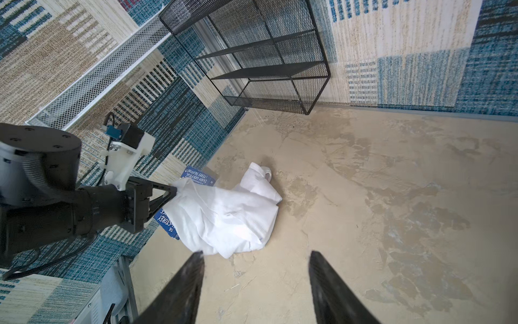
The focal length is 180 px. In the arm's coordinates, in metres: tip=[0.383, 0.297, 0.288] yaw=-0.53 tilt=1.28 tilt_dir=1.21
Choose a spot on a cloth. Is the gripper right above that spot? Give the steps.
Cloth: at (224, 220)
Spot straight below the gripper: (346, 315)
Gap right in the picture ≈ -0.184 m
Gap up in the picture ≈ 0.150 m
Picture right, in the arm's axes = (cos(yaw), sin(yaw)) = (cos(-0.53), sin(-0.53)) = (0.863, -0.506)
Picture up, in the arm's axes = (-sin(yaw), cos(yaw)) = (0.506, 0.863)
Move = gap right · picture right + gap up · picture up = -0.184 · (0.863, -0.506) + 0.150 · (0.506, 0.863) = (-0.083, 0.223) m
Goal = tip + move = (0.383, 0.297) + (-0.083, 0.223) = (0.300, 0.520) m
Length of the move = √((-0.083)² + 0.223²) = 0.238 m
Lined up (within 0.02 m)? 0.238 ≥ 0.02, so no
